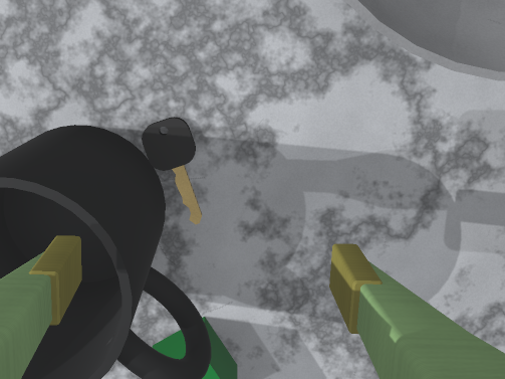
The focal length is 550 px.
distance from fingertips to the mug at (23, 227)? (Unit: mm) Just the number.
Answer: 131
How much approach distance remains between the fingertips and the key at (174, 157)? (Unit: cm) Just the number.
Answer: 9.4
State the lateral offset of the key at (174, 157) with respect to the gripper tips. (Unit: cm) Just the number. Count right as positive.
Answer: -1.5
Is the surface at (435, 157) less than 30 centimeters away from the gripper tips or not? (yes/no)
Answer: Yes.
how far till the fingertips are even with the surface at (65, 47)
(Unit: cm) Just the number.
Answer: 10.0
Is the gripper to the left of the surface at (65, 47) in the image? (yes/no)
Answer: No.
